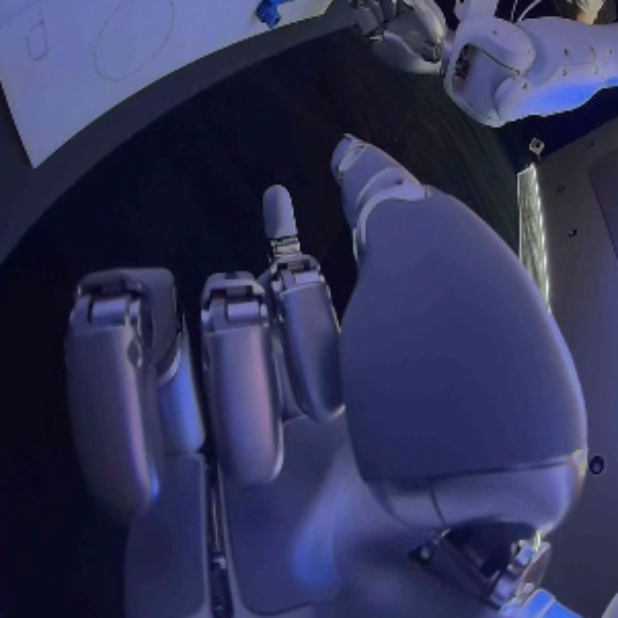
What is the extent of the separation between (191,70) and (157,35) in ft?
0.382

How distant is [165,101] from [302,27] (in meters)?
0.244

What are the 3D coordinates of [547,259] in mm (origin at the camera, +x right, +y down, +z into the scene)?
(1671, -213, 1465)

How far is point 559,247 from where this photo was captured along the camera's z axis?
140.1 cm

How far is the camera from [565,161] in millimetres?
1578

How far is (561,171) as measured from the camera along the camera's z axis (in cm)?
158.8

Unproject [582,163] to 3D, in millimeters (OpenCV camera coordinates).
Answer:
(2252, -884, 1402)

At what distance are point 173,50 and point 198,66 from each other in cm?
9.1

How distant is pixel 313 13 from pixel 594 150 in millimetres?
2634

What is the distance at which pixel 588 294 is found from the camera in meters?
1.101

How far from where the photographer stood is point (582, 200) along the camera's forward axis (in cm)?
132.0

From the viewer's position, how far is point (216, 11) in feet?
0.579

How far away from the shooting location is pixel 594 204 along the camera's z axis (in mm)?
1207

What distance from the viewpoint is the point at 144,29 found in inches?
5.42

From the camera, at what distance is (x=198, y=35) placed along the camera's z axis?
0.614ft

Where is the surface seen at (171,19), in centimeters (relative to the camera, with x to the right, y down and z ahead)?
(-11.4, -16.5, 14.9)
